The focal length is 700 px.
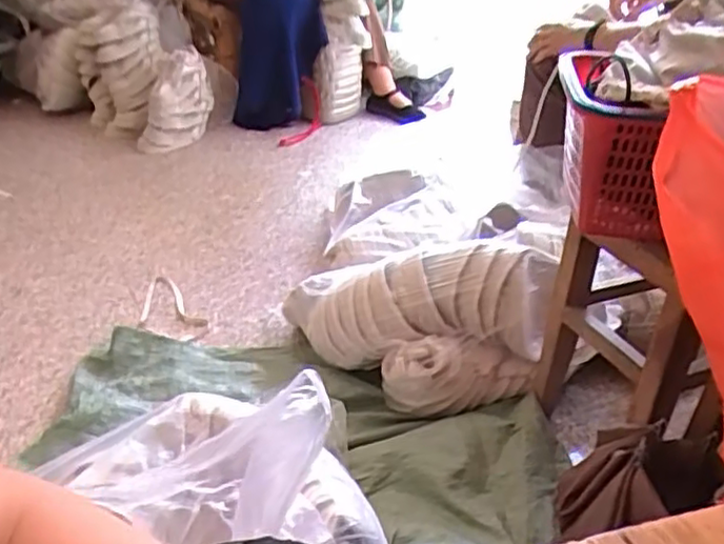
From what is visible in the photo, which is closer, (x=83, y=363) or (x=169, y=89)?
(x=83, y=363)

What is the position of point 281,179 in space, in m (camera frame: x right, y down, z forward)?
(-0.220, -0.253, 1.902)

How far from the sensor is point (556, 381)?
1.12 meters

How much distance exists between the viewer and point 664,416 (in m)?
0.90

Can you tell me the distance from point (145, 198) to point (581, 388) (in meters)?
1.08

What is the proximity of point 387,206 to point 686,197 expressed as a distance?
917 mm

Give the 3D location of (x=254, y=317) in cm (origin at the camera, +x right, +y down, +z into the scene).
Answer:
(-21.1, 8.8, 136.2)

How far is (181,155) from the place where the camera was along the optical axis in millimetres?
1871

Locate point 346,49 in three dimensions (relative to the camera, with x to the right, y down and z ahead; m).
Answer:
(-0.049, -0.713, 2.236)

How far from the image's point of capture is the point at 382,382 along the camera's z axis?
3.745ft

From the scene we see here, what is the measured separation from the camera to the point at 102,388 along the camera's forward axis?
112.1 centimetres

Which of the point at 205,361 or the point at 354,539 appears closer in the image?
the point at 354,539

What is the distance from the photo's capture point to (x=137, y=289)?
1.38 meters

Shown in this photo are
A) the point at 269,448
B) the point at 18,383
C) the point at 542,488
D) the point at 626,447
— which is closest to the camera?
the point at 269,448

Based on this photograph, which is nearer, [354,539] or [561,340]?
[354,539]

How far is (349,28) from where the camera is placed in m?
2.13

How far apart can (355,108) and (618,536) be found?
235.3 centimetres

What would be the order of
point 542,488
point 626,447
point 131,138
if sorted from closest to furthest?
1. point 626,447
2. point 542,488
3. point 131,138

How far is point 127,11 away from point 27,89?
51.7cm

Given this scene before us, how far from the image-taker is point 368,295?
110.9 cm

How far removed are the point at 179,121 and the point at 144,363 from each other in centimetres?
78.5

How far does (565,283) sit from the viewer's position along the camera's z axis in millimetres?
1037

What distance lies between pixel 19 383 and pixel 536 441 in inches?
33.39
